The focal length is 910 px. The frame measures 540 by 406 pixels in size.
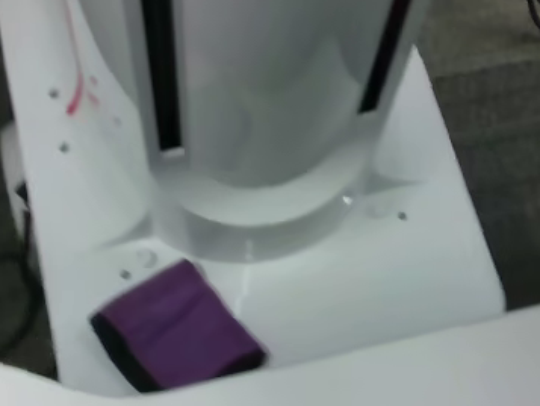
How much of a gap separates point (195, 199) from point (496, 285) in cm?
30.1

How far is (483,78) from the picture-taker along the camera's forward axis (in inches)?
48.22

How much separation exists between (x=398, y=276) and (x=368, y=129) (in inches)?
6.81

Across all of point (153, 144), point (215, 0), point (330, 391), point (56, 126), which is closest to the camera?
point (330, 391)

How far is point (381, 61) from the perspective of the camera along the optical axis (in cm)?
64.1

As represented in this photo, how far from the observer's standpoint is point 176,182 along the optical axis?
0.713 m

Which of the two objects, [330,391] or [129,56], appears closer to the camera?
[330,391]

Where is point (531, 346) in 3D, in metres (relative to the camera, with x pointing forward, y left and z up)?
(0.270, -0.078, -0.043)

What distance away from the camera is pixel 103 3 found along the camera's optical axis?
56.3 centimetres

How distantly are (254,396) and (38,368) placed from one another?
0.823 m

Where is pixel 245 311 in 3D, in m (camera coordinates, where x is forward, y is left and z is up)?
(0.815, 0.022, -0.097)

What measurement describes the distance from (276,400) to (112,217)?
58.3 centimetres

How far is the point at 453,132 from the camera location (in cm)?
118.7

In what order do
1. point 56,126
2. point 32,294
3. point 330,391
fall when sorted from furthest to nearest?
point 32,294, point 56,126, point 330,391

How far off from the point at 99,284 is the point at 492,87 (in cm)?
64.7

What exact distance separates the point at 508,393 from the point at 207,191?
1.575ft

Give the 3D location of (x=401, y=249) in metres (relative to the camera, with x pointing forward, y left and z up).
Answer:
(0.844, -0.122, -0.043)

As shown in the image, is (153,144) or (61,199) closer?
(153,144)

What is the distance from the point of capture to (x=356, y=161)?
29.30 inches

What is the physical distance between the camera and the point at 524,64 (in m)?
1.239

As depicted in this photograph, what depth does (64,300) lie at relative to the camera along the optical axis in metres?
0.800

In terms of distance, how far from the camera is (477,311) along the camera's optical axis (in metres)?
0.828

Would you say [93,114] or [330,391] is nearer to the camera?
[330,391]
